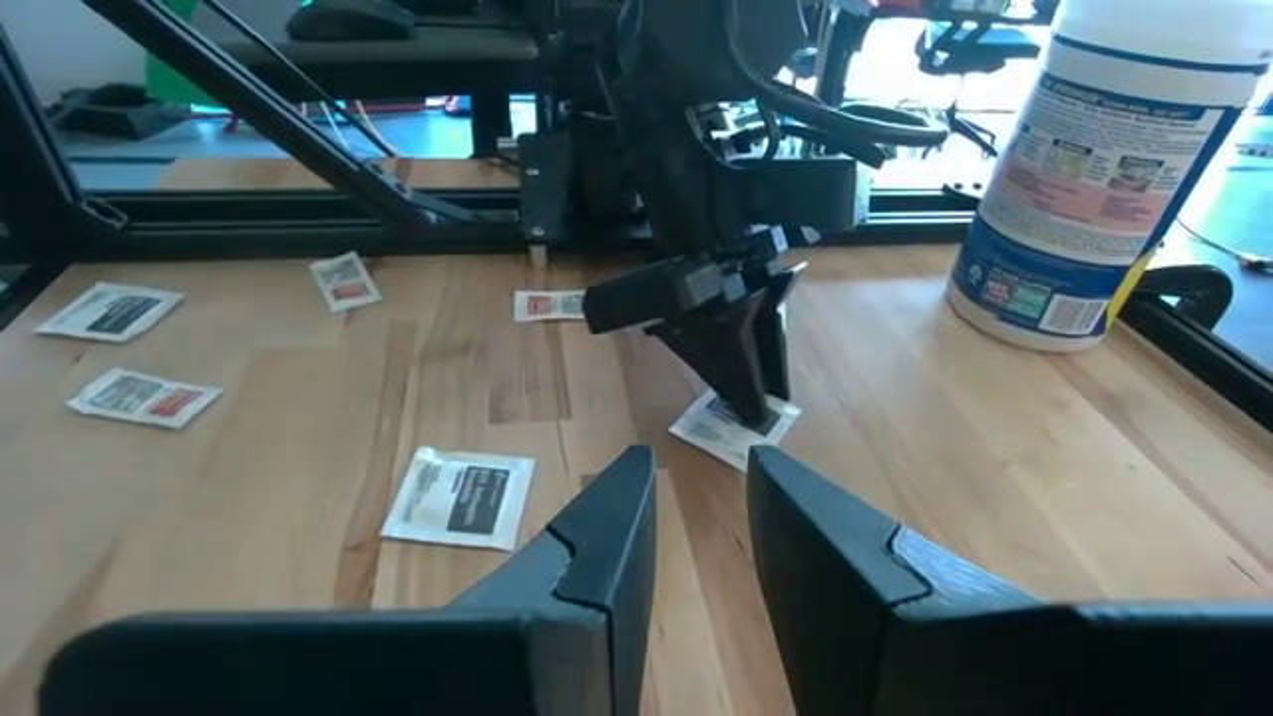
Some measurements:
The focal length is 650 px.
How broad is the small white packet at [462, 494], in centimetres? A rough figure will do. 6
